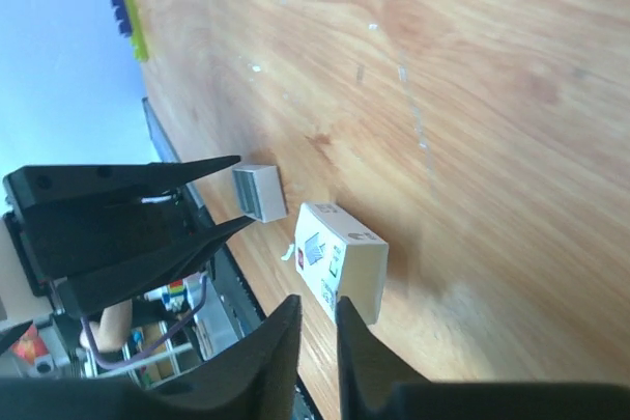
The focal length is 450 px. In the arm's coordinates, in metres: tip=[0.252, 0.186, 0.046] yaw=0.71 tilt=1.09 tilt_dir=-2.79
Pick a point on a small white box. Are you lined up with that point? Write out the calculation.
Small white box: pixel (341, 253)
Spot straight below the gripper: (372, 286)
Offset right in the image ≈ -0.007 m
Offset up in the image ≈ 0.012 m
Image right, in the arm's axes = (cos(yaw), sin(yaw)) = (cos(0.71), sin(0.71)) = (0.758, 0.652)
Image up, in the arm's axes = (-sin(yaw), cos(yaw)) = (-0.652, 0.758)
Move = offset right × image right + offset up × image up = -0.007 × (0.758, 0.652) + 0.012 × (-0.652, 0.758) = (-0.013, 0.005) m
New position = tip + move = (0.252, 0.186) + (-0.013, 0.005) = (0.239, 0.191) m
Distance to move = √((-0.013)² + 0.005²) = 0.014 m
Lined up (within 0.02 m)? 0.014 < 0.02, so yes
